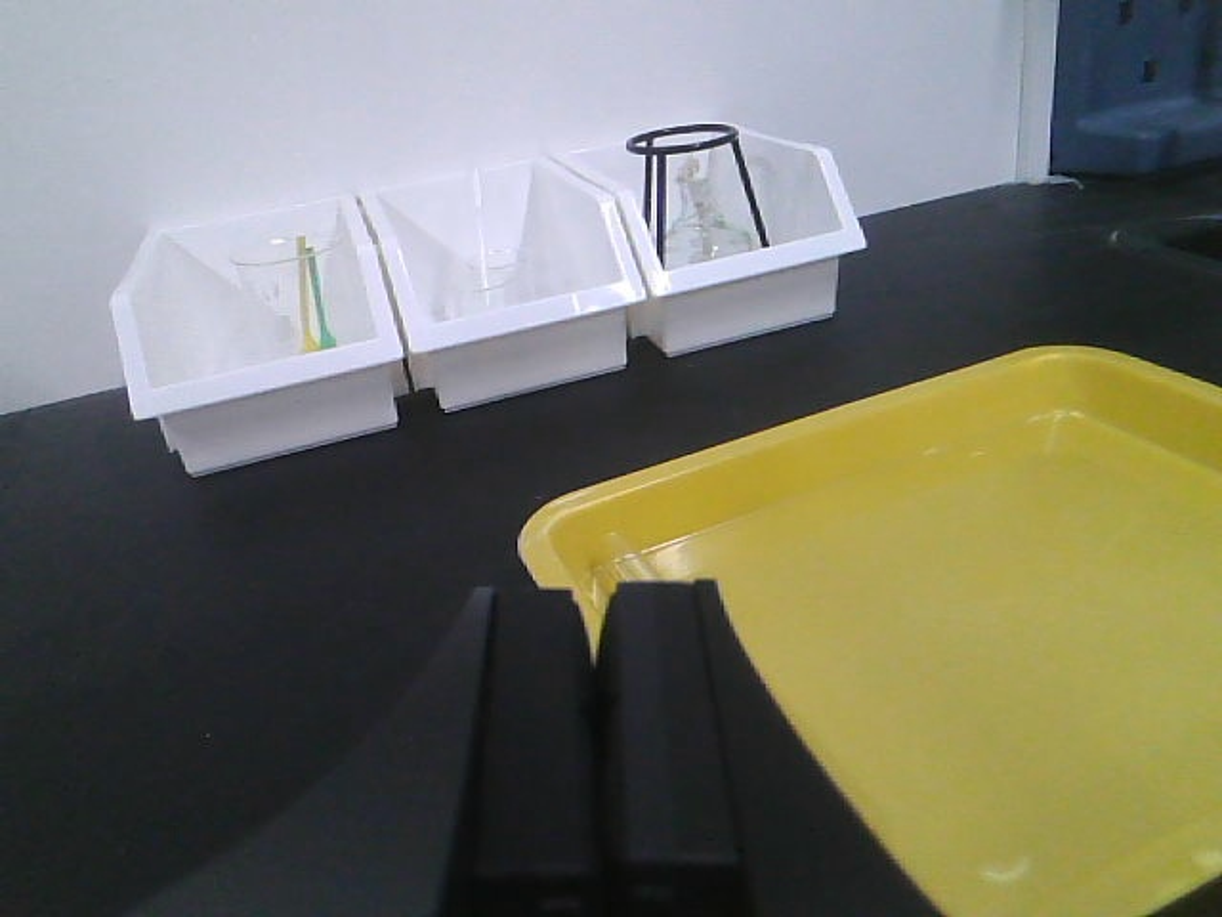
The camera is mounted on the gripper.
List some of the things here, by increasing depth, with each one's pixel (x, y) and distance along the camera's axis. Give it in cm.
yellow plastic tray: [986, 598]; 38.4 cm
white plastic bin: [228, 381]; 55.2 cm
white plastic bin: [810, 220]; 67.7 cm
clear glass flask: [701, 232]; 71.2 cm
black metal ring stand: [644, 144]; 71.7 cm
white plastic bin: [516, 277]; 78.4 cm

